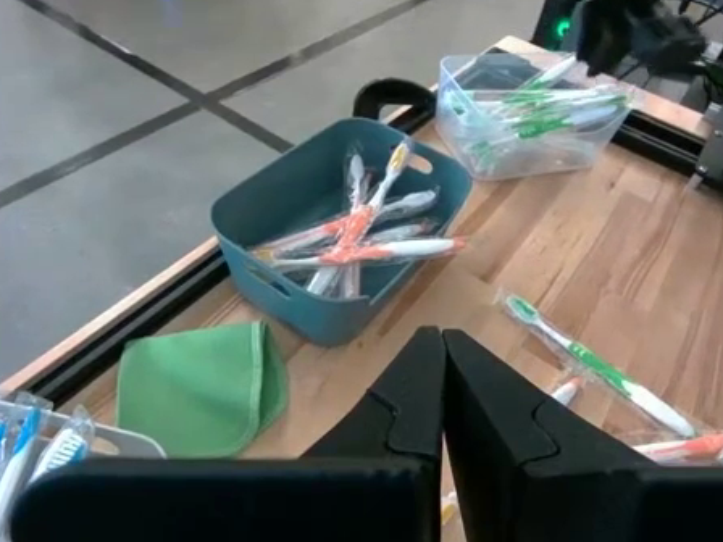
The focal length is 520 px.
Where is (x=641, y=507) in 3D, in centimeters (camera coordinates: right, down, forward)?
(1.9, 1.6, 3.4)

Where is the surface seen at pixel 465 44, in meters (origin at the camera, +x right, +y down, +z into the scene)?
(0.557, -1.213, 2.756)

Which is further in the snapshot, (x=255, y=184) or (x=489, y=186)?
(x=489, y=186)

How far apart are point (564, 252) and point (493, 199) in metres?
0.10

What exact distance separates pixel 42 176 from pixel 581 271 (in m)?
1.82

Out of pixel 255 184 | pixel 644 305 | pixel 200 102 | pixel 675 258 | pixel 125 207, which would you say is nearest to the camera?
pixel 255 184

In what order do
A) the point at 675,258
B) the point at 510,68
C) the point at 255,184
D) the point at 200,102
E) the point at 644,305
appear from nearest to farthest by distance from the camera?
the point at 255,184 → the point at 644,305 → the point at 675,258 → the point at 510,68 → the point at 200,102

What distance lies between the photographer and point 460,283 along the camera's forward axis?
47.5cm

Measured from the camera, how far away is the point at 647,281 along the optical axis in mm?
498

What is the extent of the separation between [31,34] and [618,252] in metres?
2.75

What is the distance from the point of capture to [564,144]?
58.5 cm

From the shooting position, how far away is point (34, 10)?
8.345ft

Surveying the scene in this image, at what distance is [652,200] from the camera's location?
586mm

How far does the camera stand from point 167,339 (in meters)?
0.39

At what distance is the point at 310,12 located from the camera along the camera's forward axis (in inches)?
110.98

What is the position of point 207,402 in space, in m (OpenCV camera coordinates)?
(-0.104, 0.089, 0.361)

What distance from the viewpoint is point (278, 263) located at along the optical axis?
0.43m

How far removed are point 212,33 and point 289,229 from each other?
8.061 feet

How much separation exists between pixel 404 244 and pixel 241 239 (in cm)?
13.3

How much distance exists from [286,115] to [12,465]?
2024mm

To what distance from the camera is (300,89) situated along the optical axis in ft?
7.52

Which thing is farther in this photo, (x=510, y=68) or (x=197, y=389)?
(x=510, y=68)

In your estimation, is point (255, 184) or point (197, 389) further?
point (255, 184)
